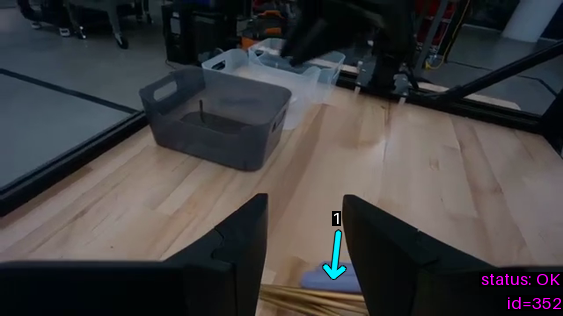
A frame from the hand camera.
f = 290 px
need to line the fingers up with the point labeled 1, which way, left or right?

right

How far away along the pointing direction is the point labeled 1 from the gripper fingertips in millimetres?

134

